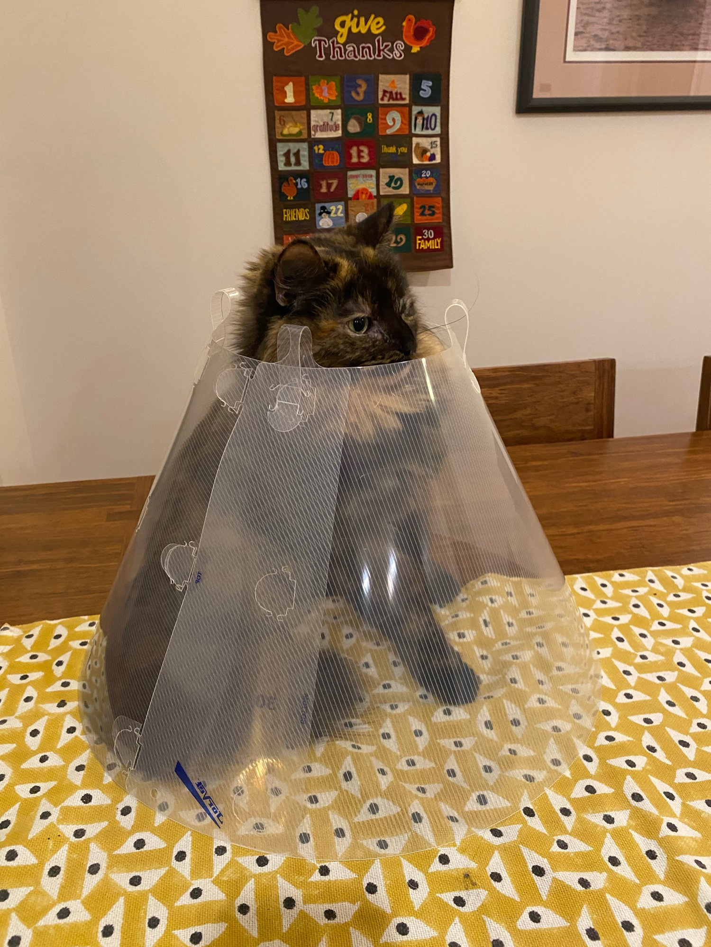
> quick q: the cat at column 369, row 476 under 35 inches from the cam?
Yes.
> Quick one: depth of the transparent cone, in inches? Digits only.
19.0
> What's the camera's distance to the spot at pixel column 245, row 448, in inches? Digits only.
19.6
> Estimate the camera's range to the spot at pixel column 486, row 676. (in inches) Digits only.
20.0
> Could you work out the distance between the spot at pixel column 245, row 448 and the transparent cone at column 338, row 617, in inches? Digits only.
4.7
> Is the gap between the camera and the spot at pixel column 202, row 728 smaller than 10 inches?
No.
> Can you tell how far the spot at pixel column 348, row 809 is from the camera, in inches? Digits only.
18.5
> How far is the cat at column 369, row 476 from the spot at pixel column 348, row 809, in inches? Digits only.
7.8
